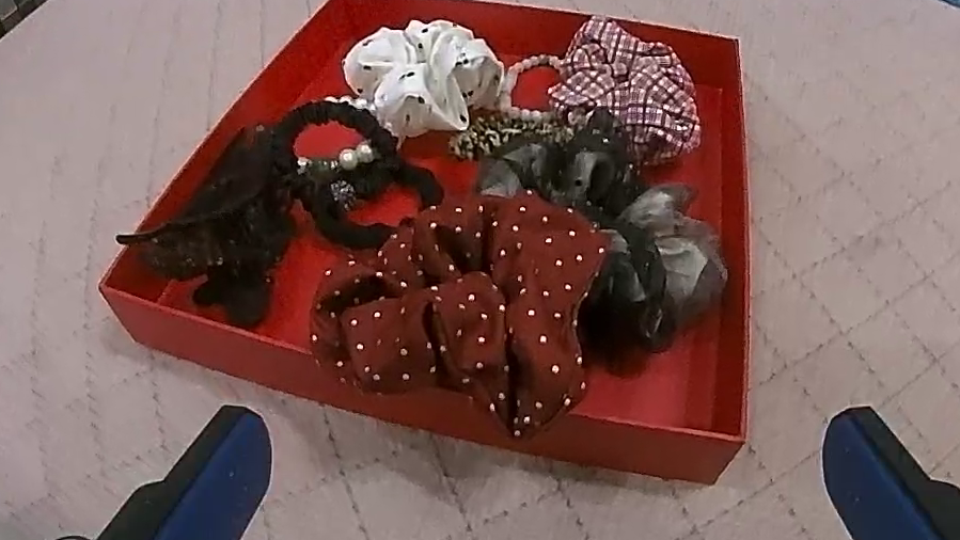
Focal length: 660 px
**Question:** Vertically in the frame, which direction is the white scrunchie from the red tray at (675, 403): down or up?
A: down
B: up
**Answer:** B

**Question:** Is the red tray at (675, 403) found to the left or right of the white scrunchie in this wrist-cam image?
A: left
B: right
**Answer:** B

**Question:** Assess: is the white scrunchie narrow enough for a finger spread of 3 cm?
A: Yes
B: No
**Answer:** B

